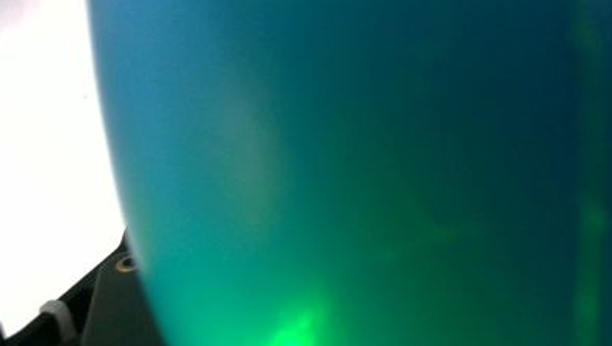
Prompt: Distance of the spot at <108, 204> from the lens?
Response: approx. 7.9 inches

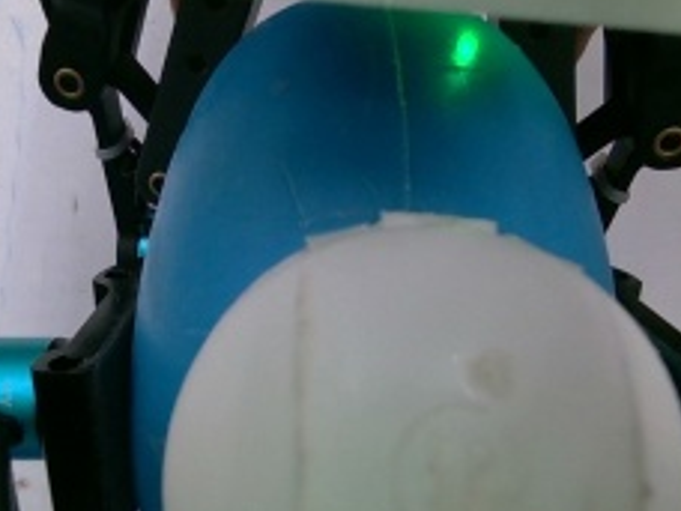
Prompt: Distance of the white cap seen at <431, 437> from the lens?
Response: approx. 2.1 inches

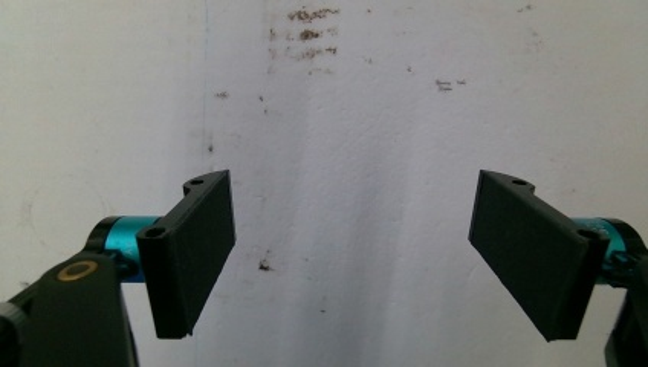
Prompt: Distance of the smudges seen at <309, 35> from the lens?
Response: approx. 7.4 inches

